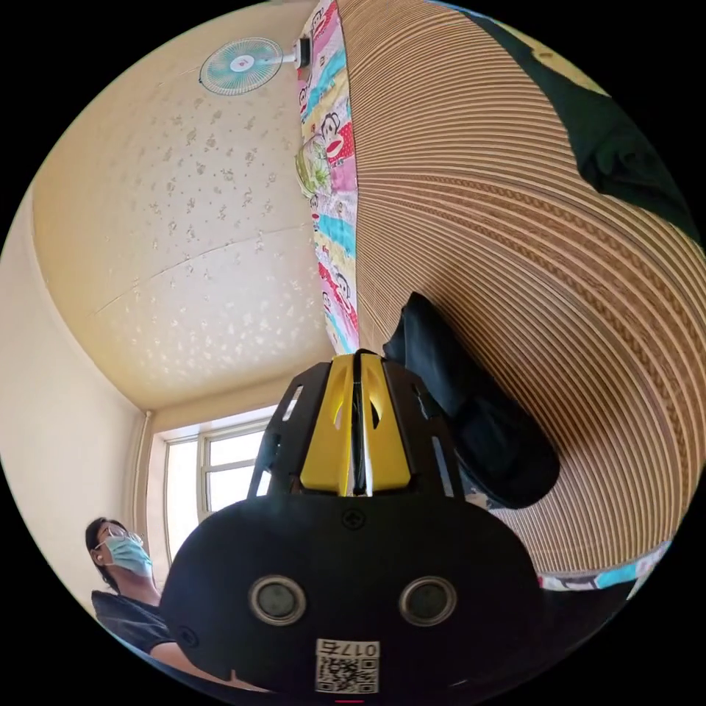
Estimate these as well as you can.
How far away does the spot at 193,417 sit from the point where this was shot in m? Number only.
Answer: 1.77
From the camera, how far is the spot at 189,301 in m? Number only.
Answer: 1.16
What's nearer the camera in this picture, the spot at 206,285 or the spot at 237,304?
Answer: spot at 206,285
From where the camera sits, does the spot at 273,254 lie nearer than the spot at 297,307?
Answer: Yes
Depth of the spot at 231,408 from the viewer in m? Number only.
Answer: 1.84
